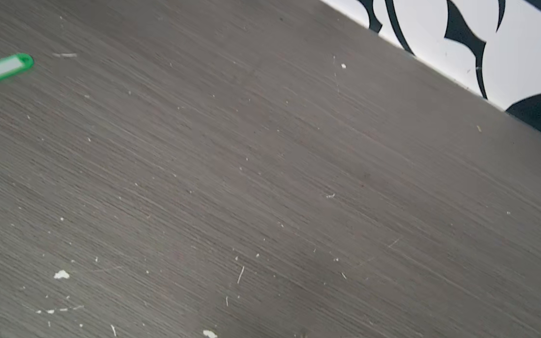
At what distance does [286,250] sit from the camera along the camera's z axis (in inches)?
13.48

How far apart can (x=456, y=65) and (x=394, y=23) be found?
13.0 centimetres

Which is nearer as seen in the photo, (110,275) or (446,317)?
(110,275)

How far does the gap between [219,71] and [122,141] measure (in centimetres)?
14.7

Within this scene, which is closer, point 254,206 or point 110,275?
point 110,275

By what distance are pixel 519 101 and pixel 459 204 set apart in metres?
0.266

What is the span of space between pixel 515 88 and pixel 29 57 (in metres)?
0.692

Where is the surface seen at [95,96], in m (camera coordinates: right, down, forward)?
(-0.192, -0.074, 0.392)

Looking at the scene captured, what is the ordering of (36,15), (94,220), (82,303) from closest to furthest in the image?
(82,303)
(94,220)
(36,15)

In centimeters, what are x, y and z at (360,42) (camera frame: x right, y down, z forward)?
(14.9, -19.1, 53.0)

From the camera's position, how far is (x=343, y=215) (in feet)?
1.229

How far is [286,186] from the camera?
1.245ft

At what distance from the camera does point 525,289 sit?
0.369 meters

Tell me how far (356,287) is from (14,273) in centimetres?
31.1

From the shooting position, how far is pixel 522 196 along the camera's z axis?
44.1 cm

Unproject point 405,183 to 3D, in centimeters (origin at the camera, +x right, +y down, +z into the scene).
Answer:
(17.8, 1.9, 41.2)

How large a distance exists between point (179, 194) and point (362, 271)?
0.211 metres

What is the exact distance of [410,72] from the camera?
0.519 meters

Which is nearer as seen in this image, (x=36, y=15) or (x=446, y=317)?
(x=446, y=317)

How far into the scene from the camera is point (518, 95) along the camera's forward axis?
0.528 meters

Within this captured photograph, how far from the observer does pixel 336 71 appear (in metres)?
0.486

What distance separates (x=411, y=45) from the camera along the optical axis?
0.567m

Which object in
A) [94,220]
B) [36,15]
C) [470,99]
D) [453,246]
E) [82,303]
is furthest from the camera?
[470,99]
